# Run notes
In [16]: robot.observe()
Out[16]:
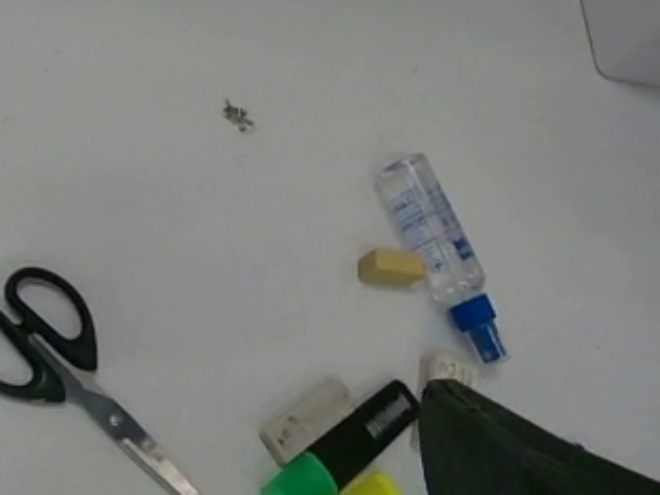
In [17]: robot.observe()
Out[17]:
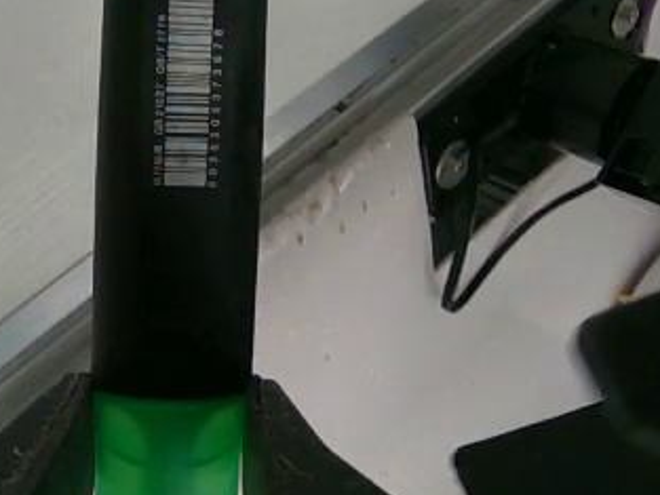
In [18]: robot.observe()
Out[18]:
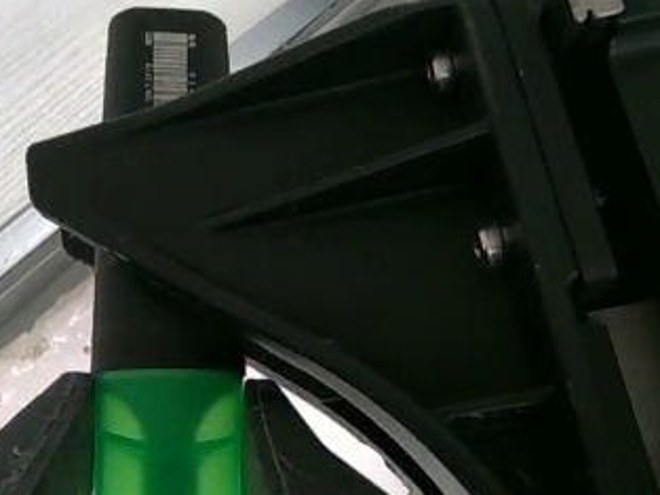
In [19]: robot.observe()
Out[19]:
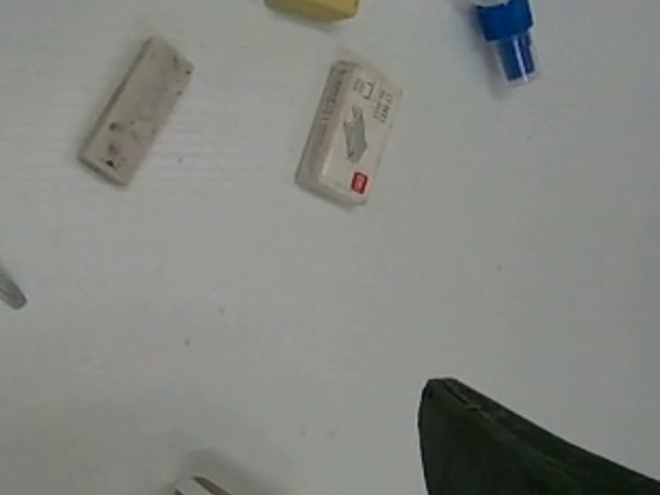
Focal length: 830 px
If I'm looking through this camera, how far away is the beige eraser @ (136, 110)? 0.300 m.
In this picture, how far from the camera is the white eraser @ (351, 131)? 0.354 m.
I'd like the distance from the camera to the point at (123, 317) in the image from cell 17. 0.127 m.
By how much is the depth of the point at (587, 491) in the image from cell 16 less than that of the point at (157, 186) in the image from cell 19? 0.225 m.
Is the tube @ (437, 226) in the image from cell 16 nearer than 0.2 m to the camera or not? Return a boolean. False
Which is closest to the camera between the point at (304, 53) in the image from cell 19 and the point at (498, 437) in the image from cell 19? The point at (498, 437) in the image from cell 19.
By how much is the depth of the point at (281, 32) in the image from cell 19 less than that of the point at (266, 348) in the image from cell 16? 0.094 m.
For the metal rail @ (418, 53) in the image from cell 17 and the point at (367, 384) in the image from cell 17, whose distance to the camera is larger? The point at (367, 384) in the image from cell 17.
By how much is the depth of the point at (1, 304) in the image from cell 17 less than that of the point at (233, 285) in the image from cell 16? 0.139 m.
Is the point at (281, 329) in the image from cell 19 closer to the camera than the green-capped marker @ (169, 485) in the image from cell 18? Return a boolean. False
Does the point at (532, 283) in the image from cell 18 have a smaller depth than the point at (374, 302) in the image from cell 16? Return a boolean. True
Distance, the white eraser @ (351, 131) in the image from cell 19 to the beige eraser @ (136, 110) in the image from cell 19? 0.096 m.
